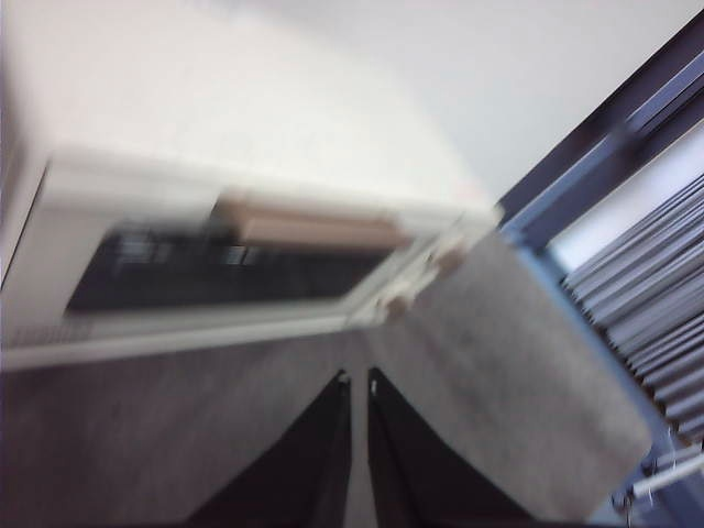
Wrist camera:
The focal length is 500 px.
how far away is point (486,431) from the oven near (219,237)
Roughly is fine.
around 44 cm
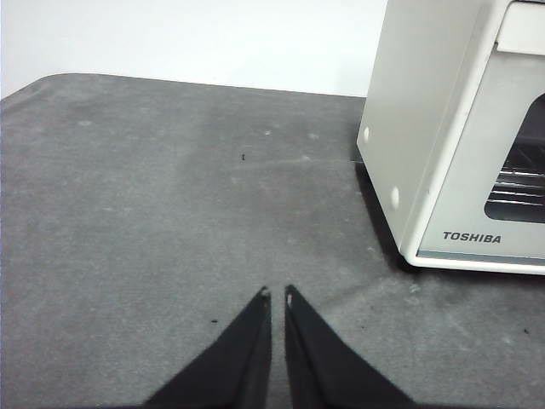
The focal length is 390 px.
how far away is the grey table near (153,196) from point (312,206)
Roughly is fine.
around 16 cm
